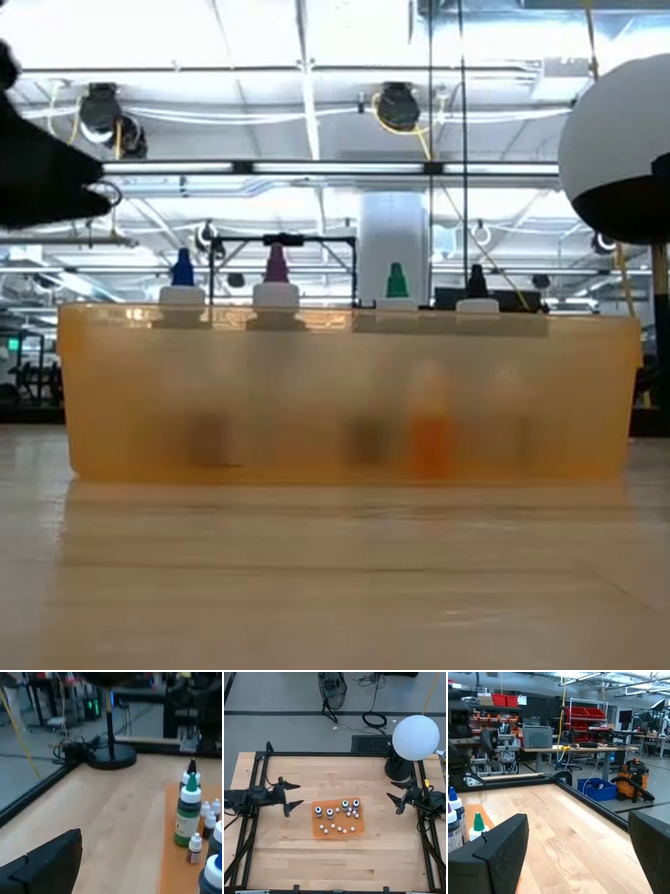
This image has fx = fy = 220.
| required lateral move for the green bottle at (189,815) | Right. |
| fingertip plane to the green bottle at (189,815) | 189 mm. |
